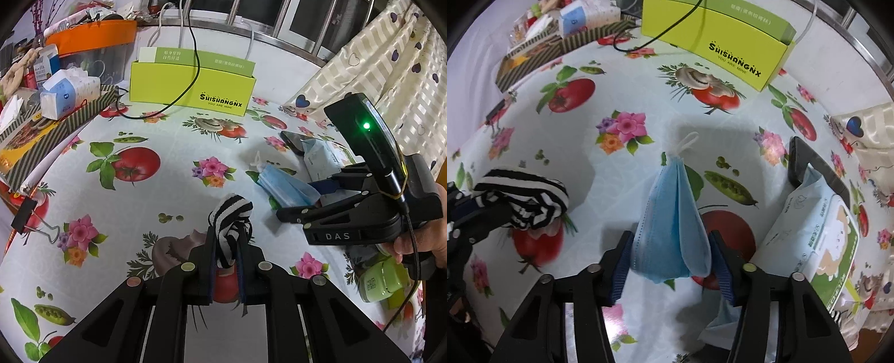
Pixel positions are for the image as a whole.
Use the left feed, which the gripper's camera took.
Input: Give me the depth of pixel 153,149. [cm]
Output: 23.6
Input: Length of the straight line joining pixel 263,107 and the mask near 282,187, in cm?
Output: 36.5
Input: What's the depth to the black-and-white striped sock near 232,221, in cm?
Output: 11.0
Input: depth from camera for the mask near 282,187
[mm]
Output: 205
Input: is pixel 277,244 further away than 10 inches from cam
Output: No
